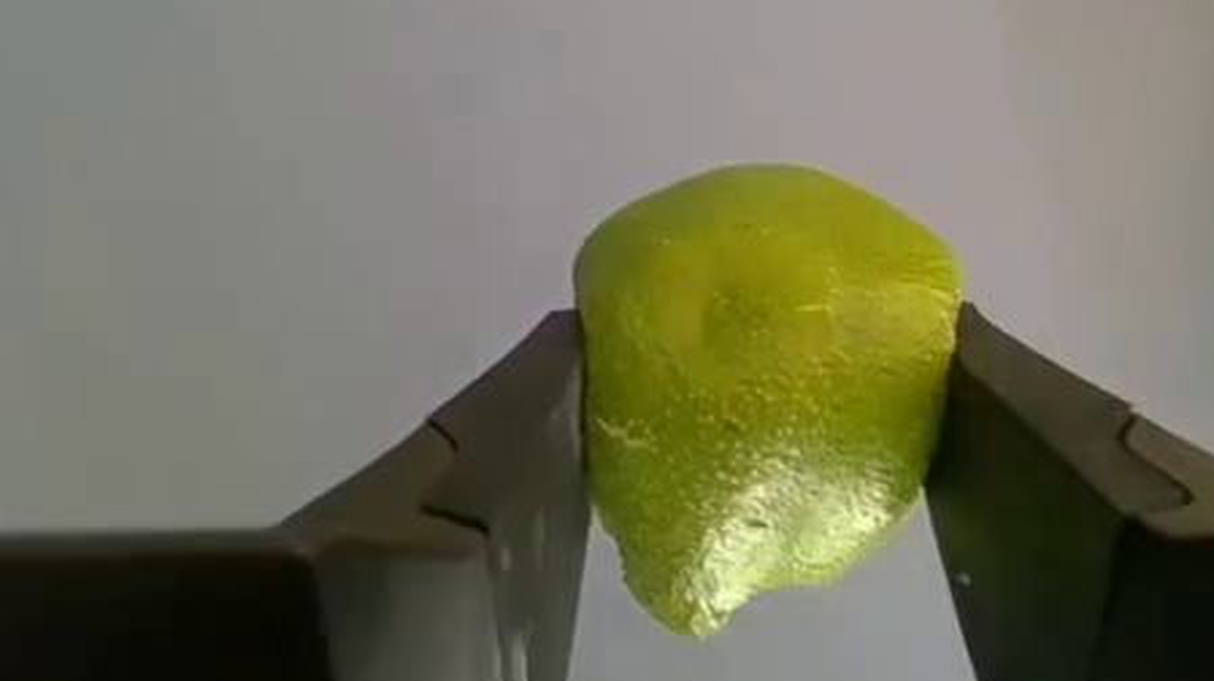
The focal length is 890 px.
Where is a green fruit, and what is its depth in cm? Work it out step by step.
Position in the image: (766, 285)
Opposite edges: (758, 165), (789, 585)
Apparent span = √((789 - 758)² + (585 - 165)²) = 421 px
Actual span ≈ 4.8 cm
Distance = focal length · actual span / apparent span = 890 · 4.8 / 421 = 10.1 cm
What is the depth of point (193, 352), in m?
0.277
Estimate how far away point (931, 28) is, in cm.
30.8
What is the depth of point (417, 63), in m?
0.296
